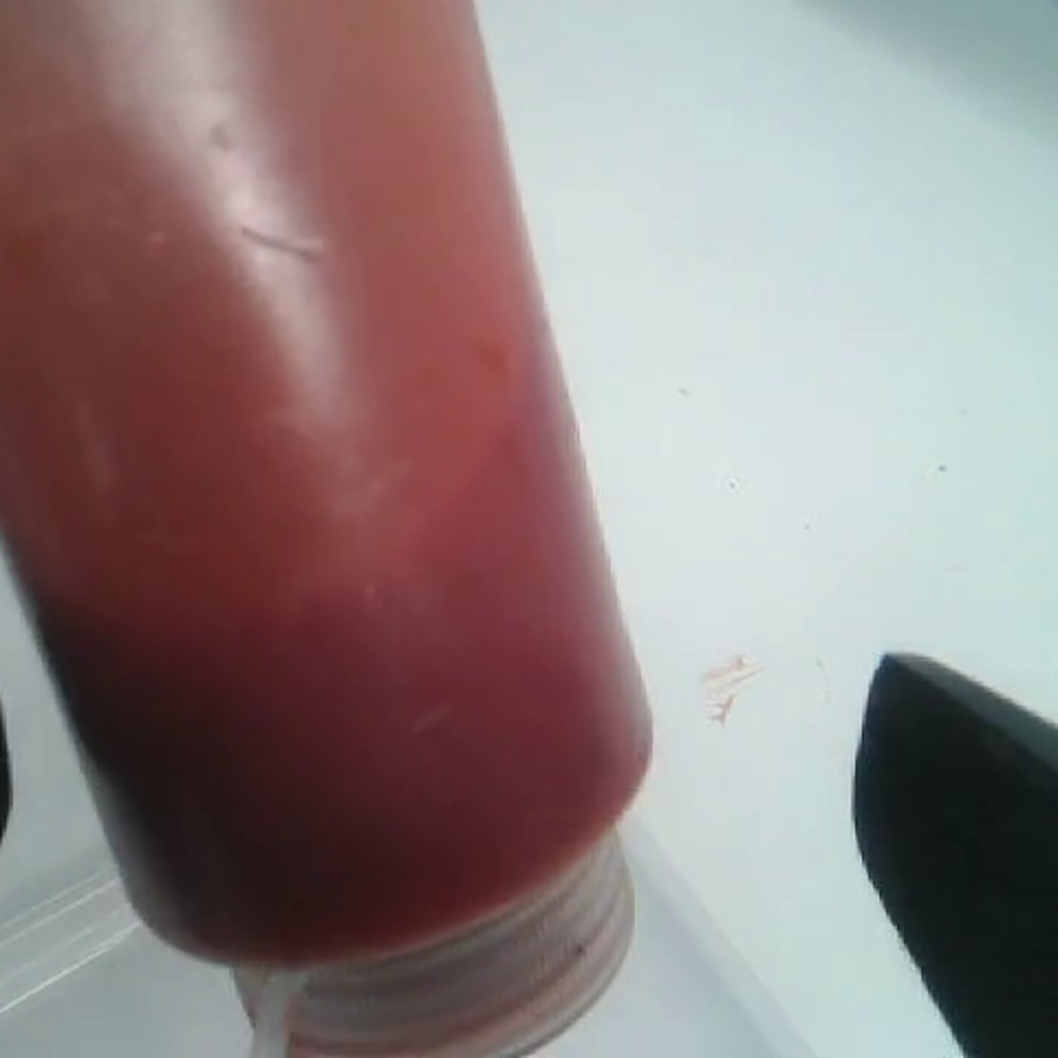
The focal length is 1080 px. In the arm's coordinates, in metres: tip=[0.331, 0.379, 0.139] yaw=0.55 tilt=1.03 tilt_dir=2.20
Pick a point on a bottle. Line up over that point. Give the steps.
Bottle: pixel (283, 486)
Spot straight below the gripper: (427, 790)
Error right in the image: about -0.007 m
Error up in the image: about 0.006 m
Image right, in the arm's axes = (cos(yaw), sin(yaw)) = (cos(0.55), sin(0.55)) = (0.853, 0.523)
Image up, in the arm's axes = (-sin(yaw), cos(yaw)) = (-0.523, 0.853)
Move = error right * image right + error up * image up = -0.007 * (0.853, 0.523) + 0.006 * (-0.523, 0.853) = (-0.009, 0.001) m
Goal = tip + move = (0.331, 0.379) + (-0.009, 0.001) = (0.322, 0.380) m
Length of the move = sqrt((-0.009)^2 + 0.001^2) = 0.009 m
Lined up to begin with (within 0.02 m)? 0.009 < 0.02, so yes
